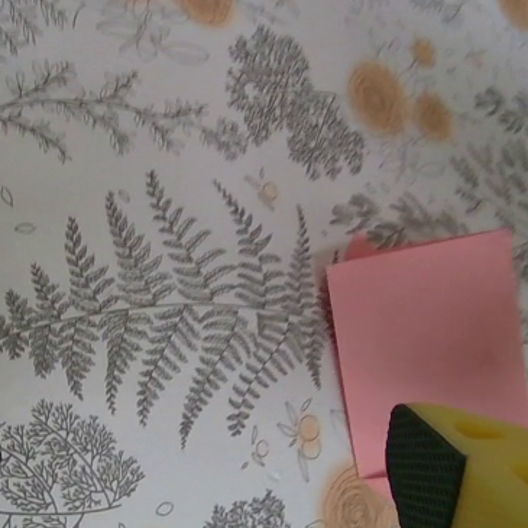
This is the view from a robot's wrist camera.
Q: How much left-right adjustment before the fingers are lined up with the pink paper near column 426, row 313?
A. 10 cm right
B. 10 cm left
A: A
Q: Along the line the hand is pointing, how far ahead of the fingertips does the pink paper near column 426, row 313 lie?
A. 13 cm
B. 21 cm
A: A
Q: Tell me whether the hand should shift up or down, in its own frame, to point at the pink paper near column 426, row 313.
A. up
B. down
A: B
